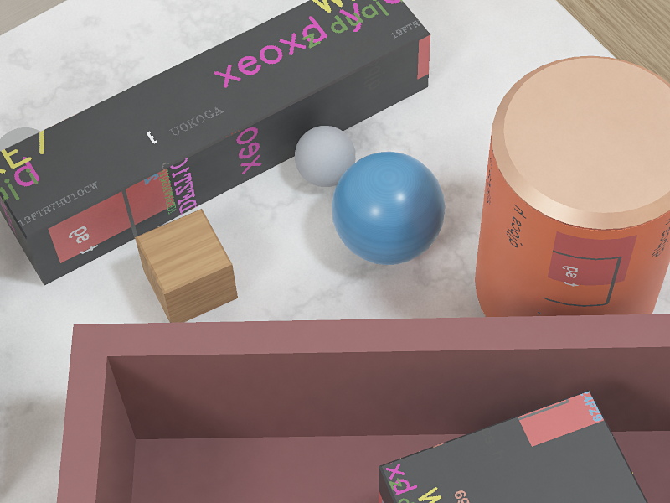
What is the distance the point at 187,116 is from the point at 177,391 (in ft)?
0.423

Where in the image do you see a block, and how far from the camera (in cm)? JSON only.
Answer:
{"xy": [187, 267], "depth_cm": 58.9}

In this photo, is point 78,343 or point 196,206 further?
point 196,206

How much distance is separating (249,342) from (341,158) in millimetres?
129

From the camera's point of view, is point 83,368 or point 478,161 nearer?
point 83,368

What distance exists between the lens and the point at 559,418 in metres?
0.508

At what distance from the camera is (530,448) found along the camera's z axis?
0.503m

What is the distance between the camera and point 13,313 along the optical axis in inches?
24.16

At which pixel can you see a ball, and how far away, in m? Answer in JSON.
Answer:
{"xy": [388, 208], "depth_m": 0.585}

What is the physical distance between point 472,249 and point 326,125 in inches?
3.31

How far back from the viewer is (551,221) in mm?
509

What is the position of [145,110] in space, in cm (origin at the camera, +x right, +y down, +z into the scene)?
(-7.9, -5.9, 61.7)

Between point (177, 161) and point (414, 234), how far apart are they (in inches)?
3.96

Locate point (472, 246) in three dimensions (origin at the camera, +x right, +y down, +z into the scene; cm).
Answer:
(5.8, -0.2, 62.5)

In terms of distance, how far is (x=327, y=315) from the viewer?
2.001ft

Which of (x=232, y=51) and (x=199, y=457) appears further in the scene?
(x=232, y=51)

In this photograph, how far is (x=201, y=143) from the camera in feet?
1.994

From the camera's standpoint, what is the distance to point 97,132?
0.612 meters

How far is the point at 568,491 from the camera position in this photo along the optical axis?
1.622ft
